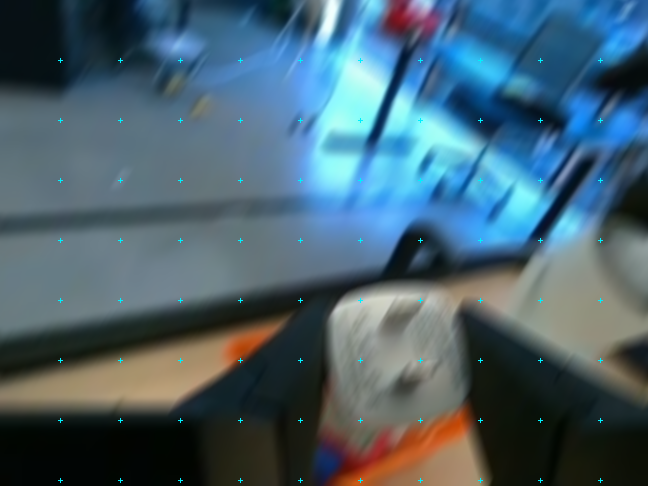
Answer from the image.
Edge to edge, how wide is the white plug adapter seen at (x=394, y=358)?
29 mm
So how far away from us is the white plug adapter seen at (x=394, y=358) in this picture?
91 mm
